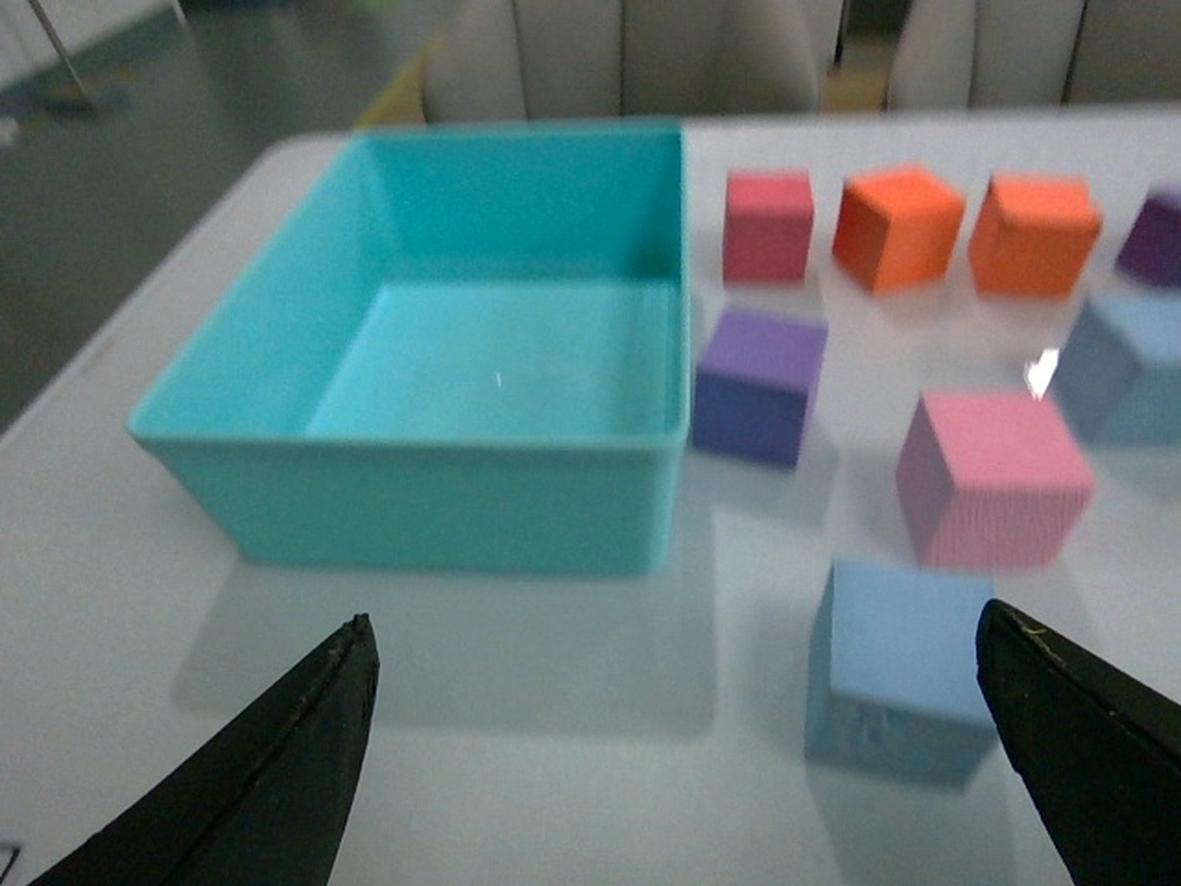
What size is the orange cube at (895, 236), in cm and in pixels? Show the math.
Physical size ≈ 8.9 cm
Edges: (884, 291), (911, 166)
Size in the image = √((911 − 884)² + (291 − 166)²) = 128 px
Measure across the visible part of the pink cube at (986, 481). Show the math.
Physical size ≈ 8.8 cm
Edges: (897, 479), (1093, 484)
Size in the image = √((1093 − 897)² + (484 − 479)²) = 196 px
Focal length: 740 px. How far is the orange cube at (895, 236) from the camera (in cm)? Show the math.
Distance from the camera = focal length × physical size / size in the image = 740 × 8.9 / 128 = 51.5 cm
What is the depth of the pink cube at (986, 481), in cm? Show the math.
Distance from the camera = focal length × physical size / size in the image = 740 × 8.8 / 196 = 33.2 cm
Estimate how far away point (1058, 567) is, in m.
0.353
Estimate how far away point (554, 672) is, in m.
0.331
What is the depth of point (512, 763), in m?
0.303
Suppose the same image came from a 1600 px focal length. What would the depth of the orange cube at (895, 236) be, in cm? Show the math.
Distance from the camera = focal length × physical size / size in the image = 1600 × 8.9 / 128 = 111.2 cm
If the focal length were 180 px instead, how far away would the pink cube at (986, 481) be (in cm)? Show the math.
Distance from the camera = focal length × physical size / size in the image = 180 × 8.8 / 196 = 8.1 cm
